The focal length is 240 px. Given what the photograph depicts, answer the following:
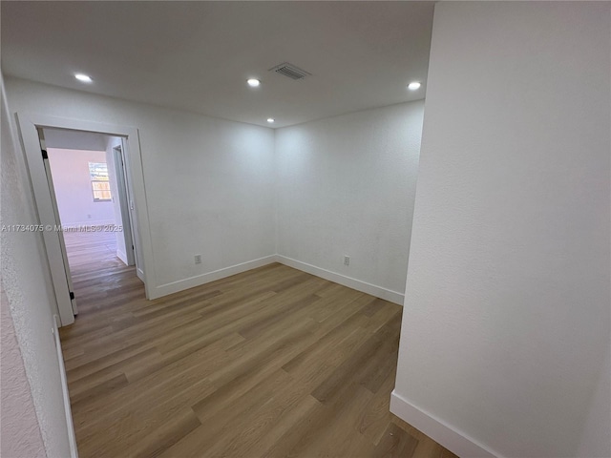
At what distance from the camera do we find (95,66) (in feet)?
6.14

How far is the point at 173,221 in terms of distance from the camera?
3.21 metres

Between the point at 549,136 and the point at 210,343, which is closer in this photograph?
the point at 549,136

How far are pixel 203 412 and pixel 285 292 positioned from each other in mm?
1821

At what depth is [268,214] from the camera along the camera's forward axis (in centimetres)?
439

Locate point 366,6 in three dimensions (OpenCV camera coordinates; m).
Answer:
(0.31, -1.15, 1.23)

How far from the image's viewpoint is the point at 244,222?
4.05 m

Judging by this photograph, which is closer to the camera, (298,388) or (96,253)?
(298,388)

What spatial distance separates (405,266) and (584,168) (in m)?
2.13

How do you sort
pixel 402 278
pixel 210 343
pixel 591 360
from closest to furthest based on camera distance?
1. pixel 591 360
2. pixel 210 343
3. pixel 402 278

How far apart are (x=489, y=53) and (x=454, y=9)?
295mm

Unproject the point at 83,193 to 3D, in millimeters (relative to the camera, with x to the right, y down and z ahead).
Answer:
(-7161, -1155, 7656)

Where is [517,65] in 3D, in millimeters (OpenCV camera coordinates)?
(918, -707, 1025)

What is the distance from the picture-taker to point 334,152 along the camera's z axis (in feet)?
11.2

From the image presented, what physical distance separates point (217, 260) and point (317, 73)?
2.93 metres

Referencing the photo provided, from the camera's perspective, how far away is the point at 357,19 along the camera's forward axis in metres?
1.33

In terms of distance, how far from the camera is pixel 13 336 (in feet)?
1.48

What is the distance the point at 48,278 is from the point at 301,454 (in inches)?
110

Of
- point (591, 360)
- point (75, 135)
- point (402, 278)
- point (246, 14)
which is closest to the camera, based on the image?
point (591, 360)

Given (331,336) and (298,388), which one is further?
(331,336)

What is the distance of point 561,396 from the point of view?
106cm

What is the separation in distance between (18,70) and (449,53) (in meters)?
3.15

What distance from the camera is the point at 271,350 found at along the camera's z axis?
219 centimetres
